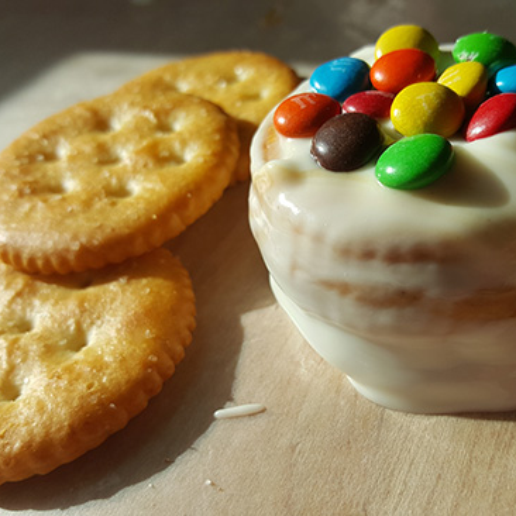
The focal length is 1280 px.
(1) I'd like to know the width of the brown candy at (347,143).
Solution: 12 millimetres
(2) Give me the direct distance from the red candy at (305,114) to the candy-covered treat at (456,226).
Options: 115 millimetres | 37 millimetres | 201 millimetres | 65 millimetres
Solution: 37 millimetres
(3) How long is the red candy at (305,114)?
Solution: 12 millimetres
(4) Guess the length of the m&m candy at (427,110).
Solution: 12 millimetres
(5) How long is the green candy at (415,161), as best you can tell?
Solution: 13 millimetres
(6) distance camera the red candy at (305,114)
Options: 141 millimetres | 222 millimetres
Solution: 222 millimetres
